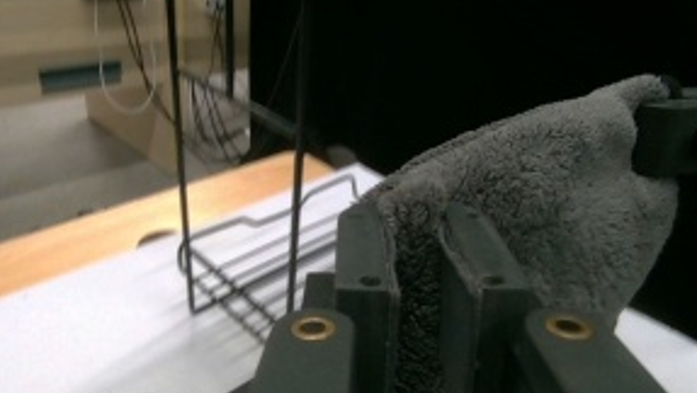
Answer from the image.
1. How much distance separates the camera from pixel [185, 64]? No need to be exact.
1.7 metres
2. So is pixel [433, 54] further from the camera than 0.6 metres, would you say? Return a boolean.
true
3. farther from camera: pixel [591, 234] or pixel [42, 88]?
pixel [42, 88]
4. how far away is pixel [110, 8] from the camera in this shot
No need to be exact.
1.4 metres
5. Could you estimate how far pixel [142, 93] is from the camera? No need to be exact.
1.6 metres
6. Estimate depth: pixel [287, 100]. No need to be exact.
1.5 metres
